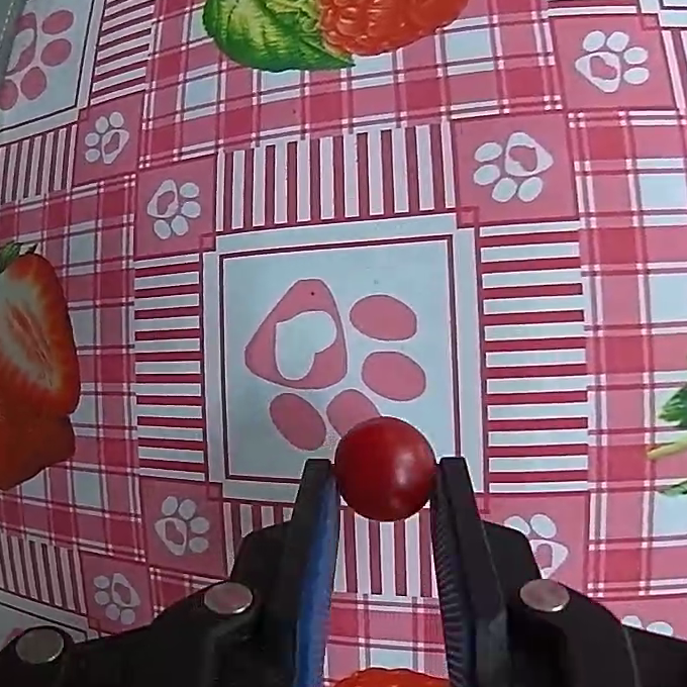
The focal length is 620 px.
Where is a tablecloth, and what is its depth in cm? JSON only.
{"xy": [599, 291], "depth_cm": 14.4}
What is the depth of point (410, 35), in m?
0.161
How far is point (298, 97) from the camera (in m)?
0.168
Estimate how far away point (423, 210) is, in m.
0.157
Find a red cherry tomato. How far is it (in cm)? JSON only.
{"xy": [384, 470], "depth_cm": 11.3}
